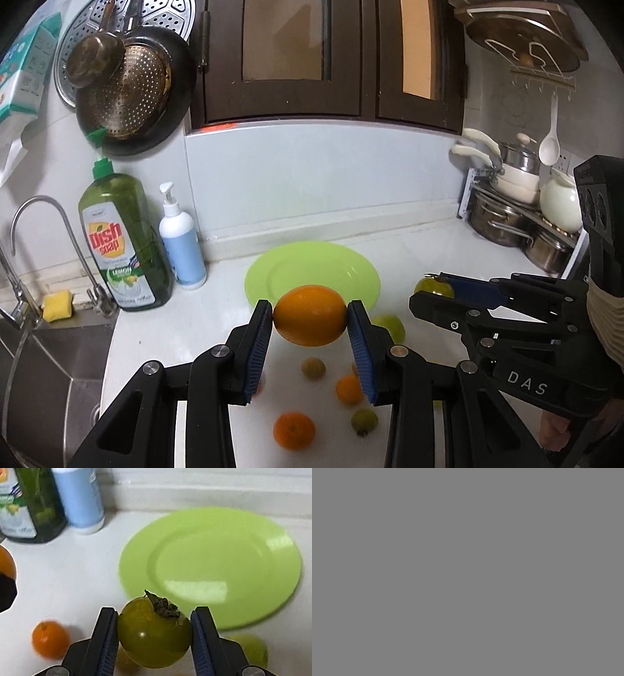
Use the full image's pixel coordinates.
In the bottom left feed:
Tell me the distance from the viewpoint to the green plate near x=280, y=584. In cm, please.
31.6
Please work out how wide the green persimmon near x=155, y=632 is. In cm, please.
3.0
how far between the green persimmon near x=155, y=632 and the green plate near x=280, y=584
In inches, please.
9.9
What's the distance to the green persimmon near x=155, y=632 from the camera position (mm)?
108
